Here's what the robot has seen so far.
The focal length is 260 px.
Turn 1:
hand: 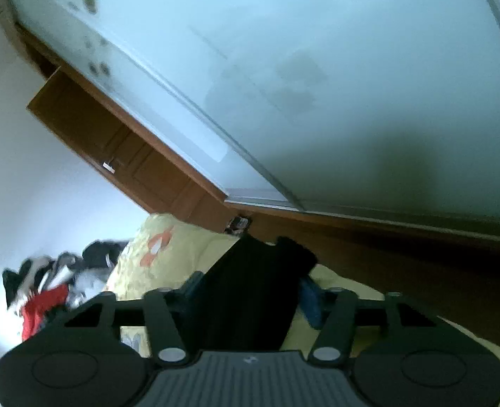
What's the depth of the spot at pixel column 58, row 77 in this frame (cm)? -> 183.1 cm
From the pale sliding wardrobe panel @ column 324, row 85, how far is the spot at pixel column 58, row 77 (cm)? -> 266.6 cm
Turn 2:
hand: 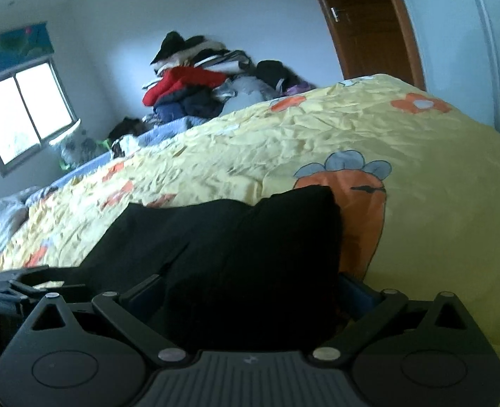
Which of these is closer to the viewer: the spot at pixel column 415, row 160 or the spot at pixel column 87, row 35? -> The spot at pixel column 415, row 160
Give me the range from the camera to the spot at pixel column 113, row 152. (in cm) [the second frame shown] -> 109.4 cm
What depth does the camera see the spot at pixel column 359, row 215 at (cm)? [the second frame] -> 18.1 cm
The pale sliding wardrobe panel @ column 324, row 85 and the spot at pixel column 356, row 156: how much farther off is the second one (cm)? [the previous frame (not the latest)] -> 11.8 cm
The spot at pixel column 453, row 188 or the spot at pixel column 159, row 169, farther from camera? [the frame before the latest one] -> The spot at pixel column 159, row 169
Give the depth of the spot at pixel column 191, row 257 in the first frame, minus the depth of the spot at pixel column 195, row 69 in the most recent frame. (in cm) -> -154.2 cm
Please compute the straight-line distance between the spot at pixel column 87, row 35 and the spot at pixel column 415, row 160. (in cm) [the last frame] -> 361.6 cm
